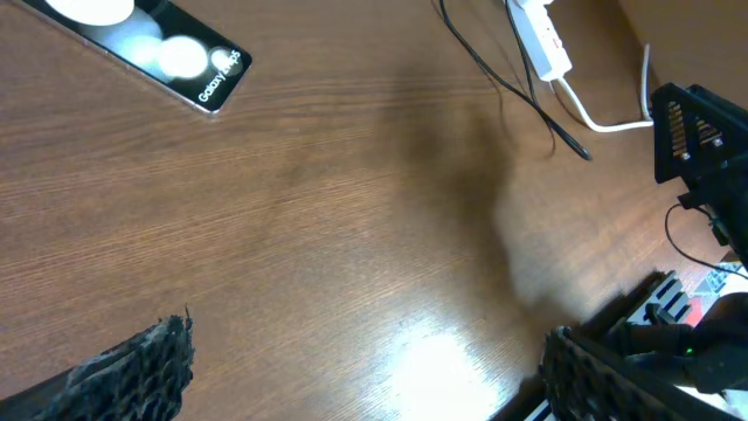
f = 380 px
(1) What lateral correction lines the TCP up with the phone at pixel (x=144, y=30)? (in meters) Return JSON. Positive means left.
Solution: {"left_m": 0.178}
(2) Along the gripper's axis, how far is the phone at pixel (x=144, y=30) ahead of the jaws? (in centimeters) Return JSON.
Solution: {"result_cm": 25.0}
